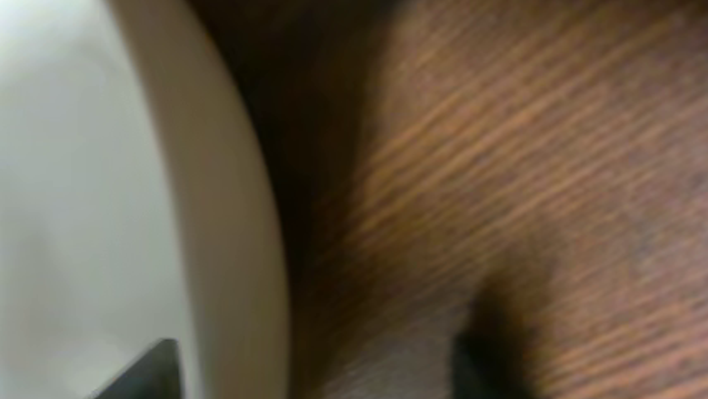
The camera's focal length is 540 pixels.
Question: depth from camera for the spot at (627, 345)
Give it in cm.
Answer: 8.9

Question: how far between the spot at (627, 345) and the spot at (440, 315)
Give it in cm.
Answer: 3.0

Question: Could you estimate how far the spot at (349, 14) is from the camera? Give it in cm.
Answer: 9.9

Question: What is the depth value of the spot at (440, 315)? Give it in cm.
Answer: 10.2

